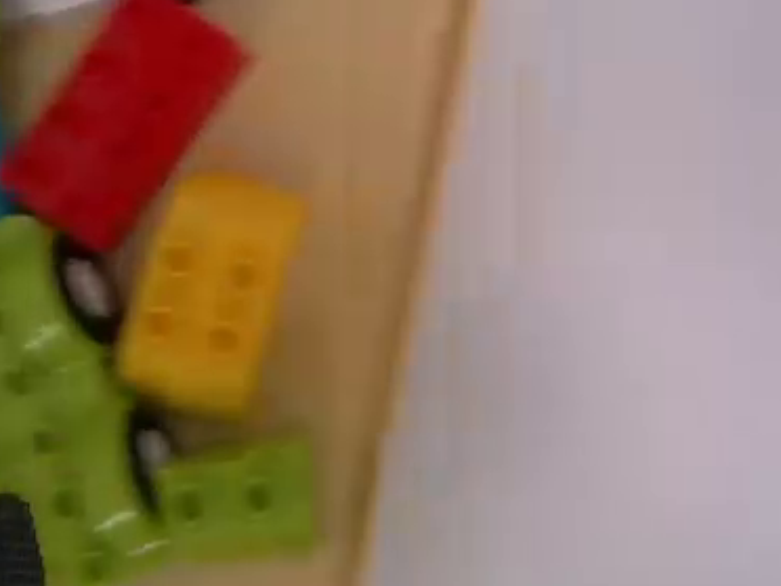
Input: Against the yellow studded plastic block located at (215, 267), is the red block located at (154, 74) down or up in the picture?
Output: up
Input: Gripper needs clearance from the yellow studded plastic block located at (215, 267). Right or left?
Output: right
Input: right or left: to end up in the horizontal centre of the frame, which way does the red block located at (154, 74) move?
Output: right
Input: If the gripper moves 20 cm straight forward, do its fingertips undershoot the position level with the red block located at (154, 74)? Return a boolean.
Output: False
